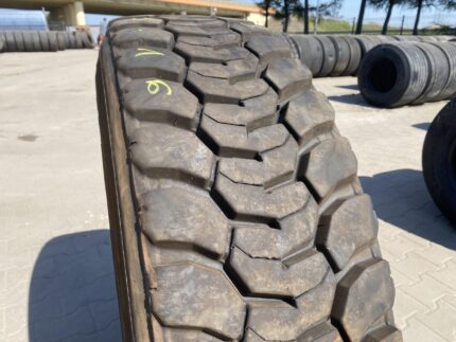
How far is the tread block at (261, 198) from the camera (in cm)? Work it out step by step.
Edge pixels: (212, 192), (306, 203)
Real span ≈ 9.4 cm
Apparent span = √((306 - 212)² + (203 - 192)²) = 95 px
Focal length ≈ 340 px
Depth = focal length × real span / apparent span = 340 × 9.4 / 95 = 33.6 cm
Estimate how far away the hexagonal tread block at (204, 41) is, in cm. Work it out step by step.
Edge pixels: (176, 42), (240, 39)
Real span ≈ 8.8 cm
Apparent span = √((240 - 176)² + (42 - 39)²) = 64 px
Depth = focal length × real span / apparent span = 340 × 8.8 / 64 = 46.8 cm
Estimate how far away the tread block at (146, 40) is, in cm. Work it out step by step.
Edge pixels: (112, 37), (173, 38)
Real span ≈ 8.5 cm
Apparent span = √((173 - 112)² + (38 - 37)²) = 61 px
Depth = focal length × real span / apparent span = 340 × 8.5 / 61 = 47.4 cm
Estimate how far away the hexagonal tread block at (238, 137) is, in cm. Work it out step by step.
Edge pixels: (198, 132), (286, 141)
Real span ≈ 9.6 cm
Apparent span = √((286 - 198)² + (141 - 132)²) = 88 px
Depth = focal length × real span / apparent span = 340 × 9.6 / 88 = 37.1 cm
